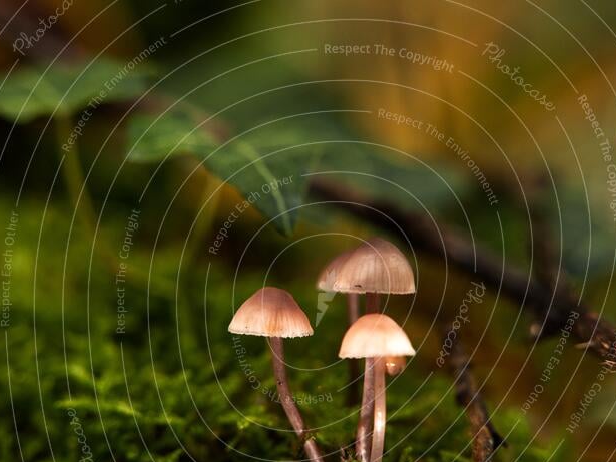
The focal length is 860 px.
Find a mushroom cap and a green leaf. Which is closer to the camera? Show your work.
Mushroom cap: pixel (270, 316), depth ≈ 19.7 cm
Green leaf: pixel (235, 159), depth ≈ 23.0 cm
Depths: 19.7 < 23.0
Closer: mushroom cap
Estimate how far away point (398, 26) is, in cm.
32.2
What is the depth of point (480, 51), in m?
0.33
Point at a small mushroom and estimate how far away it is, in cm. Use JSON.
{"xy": [276, 329], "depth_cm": 19.7}
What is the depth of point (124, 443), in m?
0.24
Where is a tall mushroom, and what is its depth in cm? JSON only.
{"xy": [372, 282], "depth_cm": 19.4}
